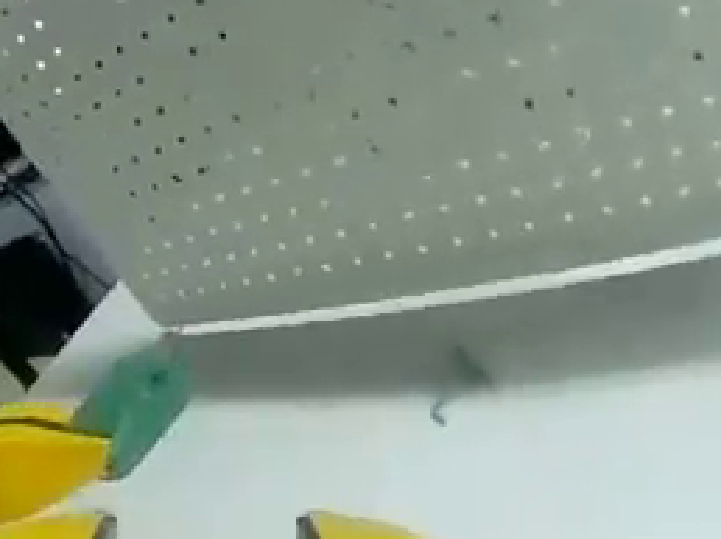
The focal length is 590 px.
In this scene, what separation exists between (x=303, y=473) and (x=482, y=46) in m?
0.27

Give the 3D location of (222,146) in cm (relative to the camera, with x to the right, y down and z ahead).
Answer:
(-9.2, -8.4, 38.8)

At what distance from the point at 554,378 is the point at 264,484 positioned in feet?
0.62

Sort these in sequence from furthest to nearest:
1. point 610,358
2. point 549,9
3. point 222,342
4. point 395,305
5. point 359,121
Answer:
point 222,342
point 395,305
point 359,121
point 610,358
point 549,9

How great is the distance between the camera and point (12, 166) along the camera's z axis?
2585 millimetres

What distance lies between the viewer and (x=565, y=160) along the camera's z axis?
32.7 centimetres

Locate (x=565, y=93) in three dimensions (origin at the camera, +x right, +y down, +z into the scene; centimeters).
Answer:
(11.7, -9.1, 30.1)

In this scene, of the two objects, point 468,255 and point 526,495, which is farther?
point 468,255

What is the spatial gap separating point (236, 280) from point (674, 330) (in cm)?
33.4

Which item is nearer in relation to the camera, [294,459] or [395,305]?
[294,459]

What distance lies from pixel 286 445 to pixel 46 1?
0.35m

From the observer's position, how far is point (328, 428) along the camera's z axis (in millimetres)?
374

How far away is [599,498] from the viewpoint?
0.26m

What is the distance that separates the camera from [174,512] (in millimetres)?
361

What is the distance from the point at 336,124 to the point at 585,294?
19.2cm

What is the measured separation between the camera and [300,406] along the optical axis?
0.41 metres

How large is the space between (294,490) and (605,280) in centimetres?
23.5

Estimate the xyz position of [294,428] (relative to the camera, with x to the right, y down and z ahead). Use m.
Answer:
(-0.041, 0.107, 0.388)

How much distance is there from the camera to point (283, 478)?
353 millimetres

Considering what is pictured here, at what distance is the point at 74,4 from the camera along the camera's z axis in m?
0.34

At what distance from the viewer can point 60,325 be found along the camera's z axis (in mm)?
2558

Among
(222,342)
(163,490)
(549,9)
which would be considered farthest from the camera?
(222,342)
